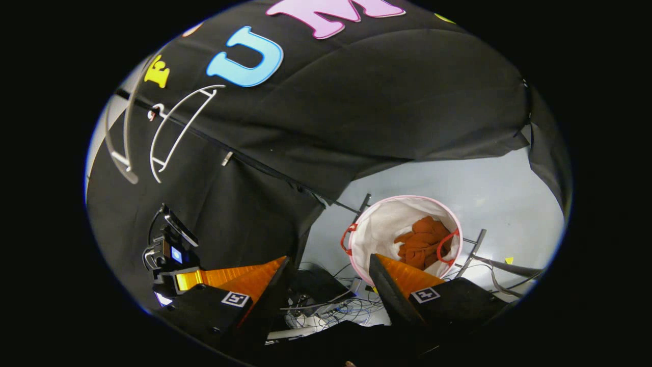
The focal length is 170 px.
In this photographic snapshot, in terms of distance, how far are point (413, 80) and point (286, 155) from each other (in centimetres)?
81.0

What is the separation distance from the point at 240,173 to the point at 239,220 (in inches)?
14.17

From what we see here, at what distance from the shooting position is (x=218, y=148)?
0.816 m

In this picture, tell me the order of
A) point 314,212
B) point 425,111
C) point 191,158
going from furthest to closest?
point 314,212
point 191,158
point 425,111

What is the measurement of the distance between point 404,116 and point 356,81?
0.899ft

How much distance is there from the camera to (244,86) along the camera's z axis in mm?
476

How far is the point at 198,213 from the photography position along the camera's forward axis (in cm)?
74.1

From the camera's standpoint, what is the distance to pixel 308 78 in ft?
1.523

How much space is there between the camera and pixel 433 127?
598mm

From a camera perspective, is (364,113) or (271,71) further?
(364,113)

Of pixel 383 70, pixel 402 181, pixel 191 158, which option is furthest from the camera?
pixel 402 181

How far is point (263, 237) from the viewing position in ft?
3.639

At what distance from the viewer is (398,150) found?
84.5cm

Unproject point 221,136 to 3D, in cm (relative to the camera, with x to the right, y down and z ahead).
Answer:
(-60.9, -33.3, 75.5)

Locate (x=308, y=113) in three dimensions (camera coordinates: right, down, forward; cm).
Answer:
(-8.5, -37.9, 66.0)

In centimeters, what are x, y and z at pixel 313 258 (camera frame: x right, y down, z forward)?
(-12.7, 70.9, 132.2)

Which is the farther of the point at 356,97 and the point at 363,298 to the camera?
the point at 363,298

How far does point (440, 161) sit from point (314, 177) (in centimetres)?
86.0

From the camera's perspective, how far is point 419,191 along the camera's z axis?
871 millimetres

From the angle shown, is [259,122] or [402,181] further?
[402,181]

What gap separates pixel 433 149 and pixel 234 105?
1.074 metres

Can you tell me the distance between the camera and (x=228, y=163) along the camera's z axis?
0.876 meters

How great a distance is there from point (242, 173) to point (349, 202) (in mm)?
819
